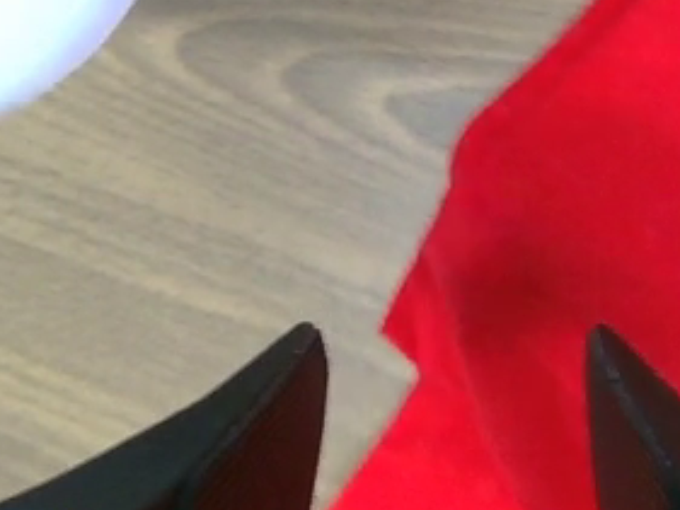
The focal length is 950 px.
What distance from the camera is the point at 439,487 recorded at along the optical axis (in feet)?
0.68

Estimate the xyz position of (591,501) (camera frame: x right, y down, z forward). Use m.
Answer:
(0.052, 0.051, 0.190)

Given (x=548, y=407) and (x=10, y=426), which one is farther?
(x=10, y=426)

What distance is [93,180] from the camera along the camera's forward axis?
0.23 m

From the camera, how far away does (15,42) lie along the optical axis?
8.9 centimetres

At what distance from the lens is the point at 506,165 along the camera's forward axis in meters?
0.18

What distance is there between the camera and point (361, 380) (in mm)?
210

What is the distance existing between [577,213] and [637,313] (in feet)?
0.07

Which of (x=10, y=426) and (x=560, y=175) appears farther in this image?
(x=10, y=426)

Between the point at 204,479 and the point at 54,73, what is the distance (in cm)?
4.0

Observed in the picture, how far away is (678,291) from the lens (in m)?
0.17

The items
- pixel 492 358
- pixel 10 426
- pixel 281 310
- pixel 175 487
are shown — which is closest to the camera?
pixel 175 487

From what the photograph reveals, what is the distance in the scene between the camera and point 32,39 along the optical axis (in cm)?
8.8

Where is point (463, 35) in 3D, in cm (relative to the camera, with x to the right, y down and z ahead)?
(2.3, -4.2, 17.7)

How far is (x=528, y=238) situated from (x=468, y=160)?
19mm

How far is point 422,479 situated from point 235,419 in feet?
0.37

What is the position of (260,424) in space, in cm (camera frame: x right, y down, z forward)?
(-0.8, 1.9, 10.9)

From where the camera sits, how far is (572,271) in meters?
0.18

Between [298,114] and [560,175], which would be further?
[298,114]

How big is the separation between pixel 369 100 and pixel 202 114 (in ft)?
0.13

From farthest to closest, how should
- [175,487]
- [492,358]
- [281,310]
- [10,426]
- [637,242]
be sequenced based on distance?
1. [10,426]
2. [281,310]
3. [492,358]
4. [637,242]
5. [175,487]

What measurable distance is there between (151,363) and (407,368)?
0.07 metres

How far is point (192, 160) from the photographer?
21.4 centimetres
